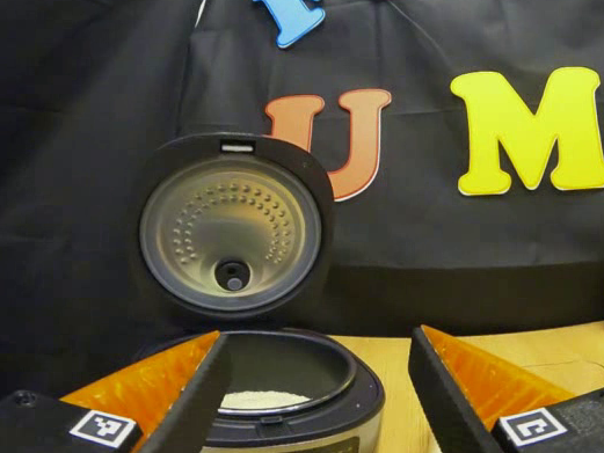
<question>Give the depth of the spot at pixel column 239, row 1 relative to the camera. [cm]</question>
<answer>approx. 95 centimetres</answer>
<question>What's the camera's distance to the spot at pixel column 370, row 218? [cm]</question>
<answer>approx. 76 centimetres</answer>
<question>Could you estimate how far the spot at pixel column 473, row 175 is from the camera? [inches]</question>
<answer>approx. 26 inches</answer>
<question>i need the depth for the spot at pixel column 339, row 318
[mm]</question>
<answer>approx. 808 millimetres</answer>
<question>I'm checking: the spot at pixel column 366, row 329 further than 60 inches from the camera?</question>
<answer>nope</answer>
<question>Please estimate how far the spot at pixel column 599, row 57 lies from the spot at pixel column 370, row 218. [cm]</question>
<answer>approx. 65 centimetres</answer>
